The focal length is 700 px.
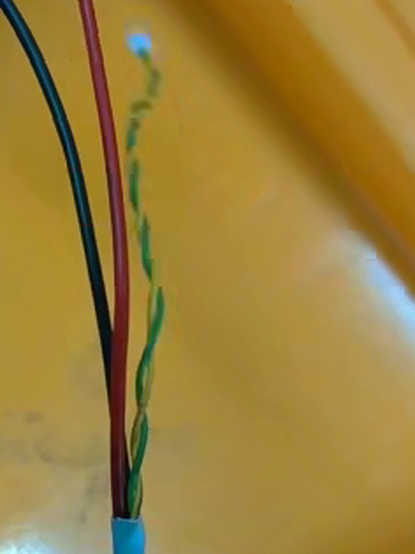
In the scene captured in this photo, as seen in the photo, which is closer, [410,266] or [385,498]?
[410,266]

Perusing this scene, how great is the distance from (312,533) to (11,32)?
211mm

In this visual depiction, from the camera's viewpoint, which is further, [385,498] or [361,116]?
[385,498]

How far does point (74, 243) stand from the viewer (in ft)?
0.721

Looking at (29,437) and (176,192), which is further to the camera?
(29,437)

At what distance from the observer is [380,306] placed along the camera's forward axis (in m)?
0.244

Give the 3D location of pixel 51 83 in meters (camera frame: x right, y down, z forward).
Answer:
(-0.046, -0.057, 0.201)

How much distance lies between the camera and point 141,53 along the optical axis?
20.3cm

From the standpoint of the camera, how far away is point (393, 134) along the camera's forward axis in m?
0.159

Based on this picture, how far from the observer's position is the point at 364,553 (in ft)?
0.922

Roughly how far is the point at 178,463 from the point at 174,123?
122 mm

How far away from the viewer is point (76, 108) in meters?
0.206

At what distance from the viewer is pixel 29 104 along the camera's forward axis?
0.666 ft

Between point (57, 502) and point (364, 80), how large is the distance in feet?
0.600

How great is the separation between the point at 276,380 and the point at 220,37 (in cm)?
11.6

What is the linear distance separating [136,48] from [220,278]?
7.7cm

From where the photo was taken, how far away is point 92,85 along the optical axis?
20.4 cm

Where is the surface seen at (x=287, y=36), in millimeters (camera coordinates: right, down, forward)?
(18, -55, 160)

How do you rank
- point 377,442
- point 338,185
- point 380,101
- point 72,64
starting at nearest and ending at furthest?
point 380,101, point 72,64, point 338,185, point 377,442

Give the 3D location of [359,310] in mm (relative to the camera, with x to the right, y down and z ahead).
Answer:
(51, 11, 243)

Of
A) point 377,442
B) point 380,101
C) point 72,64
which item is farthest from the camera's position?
point 377,442

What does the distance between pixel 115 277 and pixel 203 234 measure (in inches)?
1.23

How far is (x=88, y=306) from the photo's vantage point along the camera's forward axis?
22.8cm
